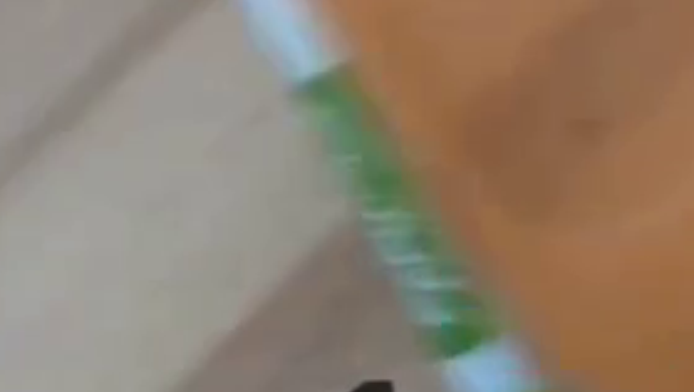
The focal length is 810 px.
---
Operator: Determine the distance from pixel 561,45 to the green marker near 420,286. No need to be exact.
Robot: 5 centimetres
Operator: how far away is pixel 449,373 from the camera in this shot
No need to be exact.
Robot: 13 centimetres
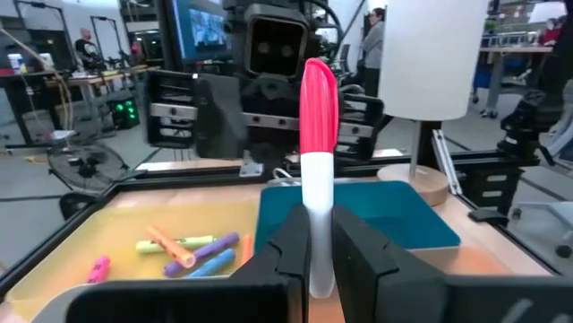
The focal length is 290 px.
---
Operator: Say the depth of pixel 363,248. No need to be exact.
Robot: 7 centimetres
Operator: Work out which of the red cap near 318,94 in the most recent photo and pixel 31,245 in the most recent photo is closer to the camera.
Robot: the red cap near 318,94 in the most recent photo
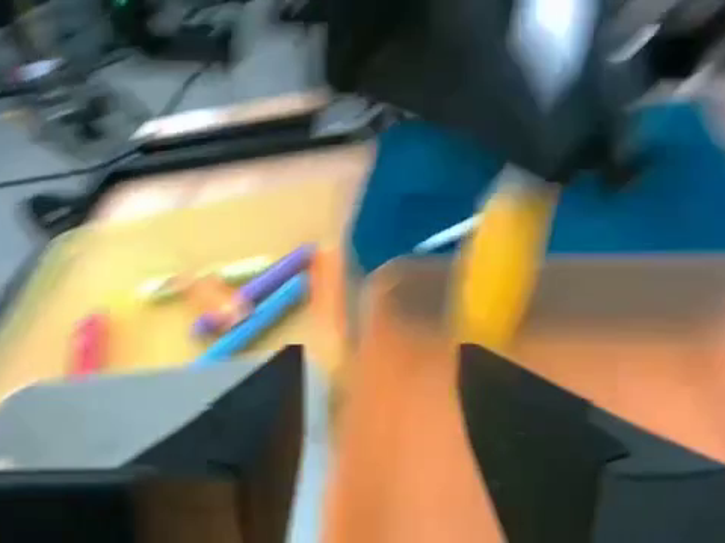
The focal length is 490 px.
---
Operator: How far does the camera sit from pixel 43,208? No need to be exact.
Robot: 55 centimetres
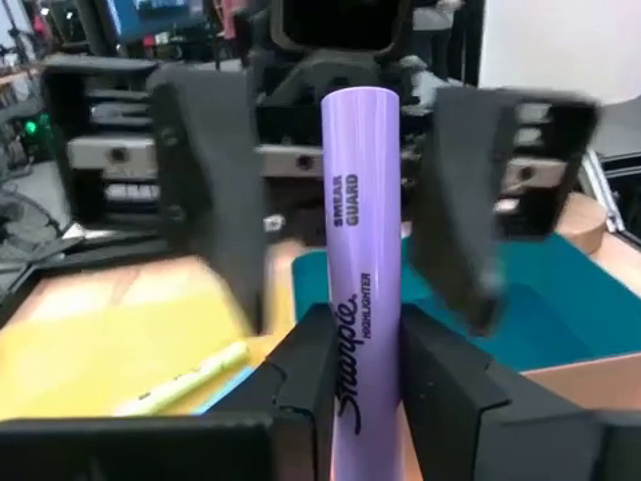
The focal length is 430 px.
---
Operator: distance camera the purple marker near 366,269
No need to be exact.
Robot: 9 centimetres
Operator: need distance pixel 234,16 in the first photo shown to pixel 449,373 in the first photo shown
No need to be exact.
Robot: 7 centimetres
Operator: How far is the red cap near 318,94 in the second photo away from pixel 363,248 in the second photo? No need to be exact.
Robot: 5 centimetres
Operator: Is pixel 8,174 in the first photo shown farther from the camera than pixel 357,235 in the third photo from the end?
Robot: yes
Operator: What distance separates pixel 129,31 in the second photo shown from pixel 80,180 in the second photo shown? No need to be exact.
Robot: 364 centimetres
